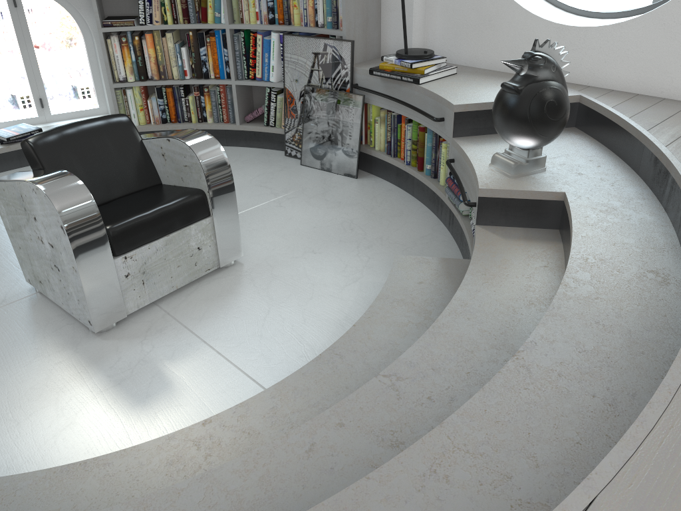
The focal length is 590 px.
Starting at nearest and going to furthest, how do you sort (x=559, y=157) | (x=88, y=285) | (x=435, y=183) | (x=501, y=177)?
1. (x=88, y=285)
2. (x=501, y=177)
3. (x=559, y=157)
4. (x=435, y=183)

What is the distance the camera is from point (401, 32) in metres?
3.86

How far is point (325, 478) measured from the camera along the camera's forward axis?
1.41 metres

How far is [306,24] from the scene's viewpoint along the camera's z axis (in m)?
3.98

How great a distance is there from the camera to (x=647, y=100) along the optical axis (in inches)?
117

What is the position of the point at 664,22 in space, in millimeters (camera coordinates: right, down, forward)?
(1578, -1045, 2870)

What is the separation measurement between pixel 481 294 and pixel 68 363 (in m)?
1.63

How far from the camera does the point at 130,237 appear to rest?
2.48m

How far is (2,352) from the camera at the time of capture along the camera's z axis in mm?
2413

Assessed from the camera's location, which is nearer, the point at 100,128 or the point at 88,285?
the point at 88,285

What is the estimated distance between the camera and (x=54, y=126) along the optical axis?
4.58 meters

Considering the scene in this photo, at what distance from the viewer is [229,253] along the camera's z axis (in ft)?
9.57

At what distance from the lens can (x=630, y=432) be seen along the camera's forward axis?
42.0 inches

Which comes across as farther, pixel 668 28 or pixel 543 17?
pixel 543 17

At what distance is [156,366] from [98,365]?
0.23 metres

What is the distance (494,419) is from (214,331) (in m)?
1.47

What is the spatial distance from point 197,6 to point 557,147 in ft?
8.97

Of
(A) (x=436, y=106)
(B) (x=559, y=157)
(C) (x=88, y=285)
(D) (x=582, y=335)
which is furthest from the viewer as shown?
(A) (x=436, y=106)

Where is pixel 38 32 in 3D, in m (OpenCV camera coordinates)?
(-13.53, -9.20, 26.39)

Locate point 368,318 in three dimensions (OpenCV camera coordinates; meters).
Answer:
(0.11, 0.31, 2.27)

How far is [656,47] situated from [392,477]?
8.80ft

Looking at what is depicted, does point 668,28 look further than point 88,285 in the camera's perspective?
Yes

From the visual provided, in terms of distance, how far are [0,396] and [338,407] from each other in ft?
4.53
